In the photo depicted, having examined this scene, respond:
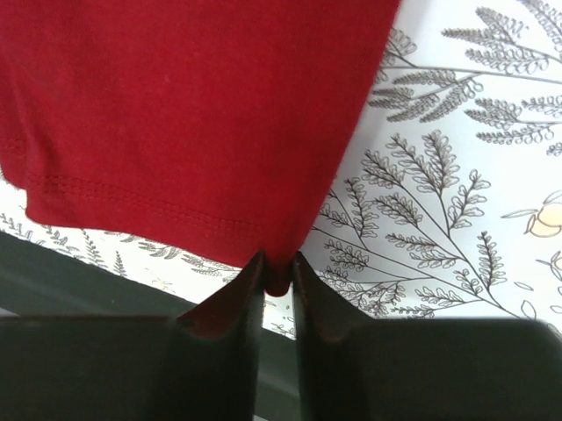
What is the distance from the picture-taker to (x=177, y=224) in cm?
15.3

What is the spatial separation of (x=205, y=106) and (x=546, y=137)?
101 millimetres

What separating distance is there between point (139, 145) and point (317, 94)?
0.07m

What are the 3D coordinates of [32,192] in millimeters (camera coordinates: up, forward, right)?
(10, 158, -115)

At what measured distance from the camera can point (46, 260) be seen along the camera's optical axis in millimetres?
235

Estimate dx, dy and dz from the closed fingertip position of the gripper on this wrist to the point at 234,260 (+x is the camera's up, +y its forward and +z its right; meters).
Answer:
(-0.002, 0.008, -0.020)

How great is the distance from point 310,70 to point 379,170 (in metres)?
0.04

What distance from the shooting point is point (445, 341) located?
33mm

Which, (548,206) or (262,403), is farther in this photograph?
(262,403)

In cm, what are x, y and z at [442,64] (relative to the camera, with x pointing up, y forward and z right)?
(4.0, 9.0, 4.3)

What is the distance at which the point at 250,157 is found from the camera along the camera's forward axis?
124mm

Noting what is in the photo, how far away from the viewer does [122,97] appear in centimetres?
12.4

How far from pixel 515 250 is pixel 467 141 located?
44 mm

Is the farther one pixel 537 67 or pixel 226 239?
pixel 226 239

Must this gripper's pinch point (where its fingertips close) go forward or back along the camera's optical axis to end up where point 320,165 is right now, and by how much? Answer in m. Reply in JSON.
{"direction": "back", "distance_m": 0.032}

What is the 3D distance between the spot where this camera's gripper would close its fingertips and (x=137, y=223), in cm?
6.8

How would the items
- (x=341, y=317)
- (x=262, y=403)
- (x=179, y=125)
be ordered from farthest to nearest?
1. (x=262, y=403)
2. (x=179, y=125)
3. (x=341, y=317)

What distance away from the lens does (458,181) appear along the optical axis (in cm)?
10.8

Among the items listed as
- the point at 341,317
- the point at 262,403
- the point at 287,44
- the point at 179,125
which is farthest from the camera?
the point at 262,403

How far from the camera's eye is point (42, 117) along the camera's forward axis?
0.14 metres

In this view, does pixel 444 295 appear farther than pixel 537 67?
Yes

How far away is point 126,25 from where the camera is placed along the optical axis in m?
0.11

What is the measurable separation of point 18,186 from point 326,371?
0.18m

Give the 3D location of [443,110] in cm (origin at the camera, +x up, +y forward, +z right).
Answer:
(3.0, 9.7, 4.6)

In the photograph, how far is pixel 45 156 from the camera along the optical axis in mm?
148

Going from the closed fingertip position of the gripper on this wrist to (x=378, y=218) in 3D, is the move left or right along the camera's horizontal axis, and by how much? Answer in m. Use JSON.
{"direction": "right", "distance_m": 0.037}

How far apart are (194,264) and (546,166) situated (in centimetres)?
15.2
